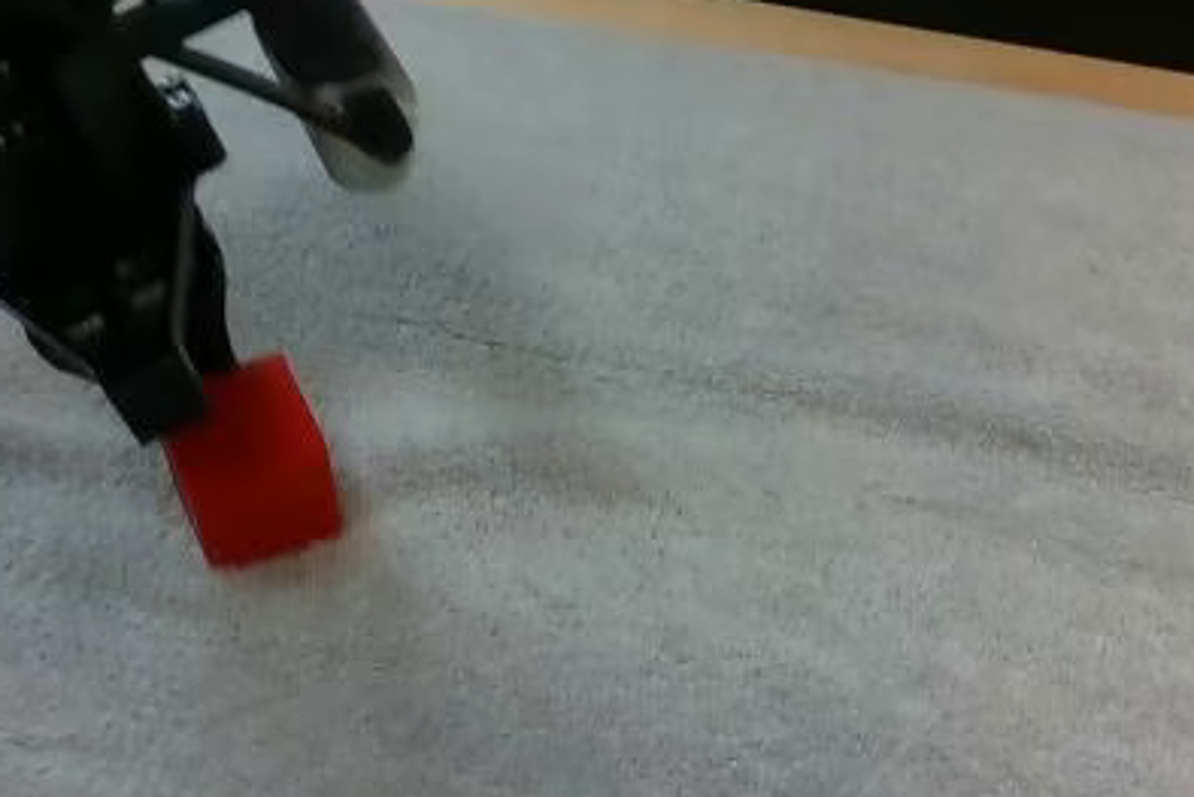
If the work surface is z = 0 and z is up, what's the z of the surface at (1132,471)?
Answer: 0.0 cm.
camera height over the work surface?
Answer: 35.1 cm.
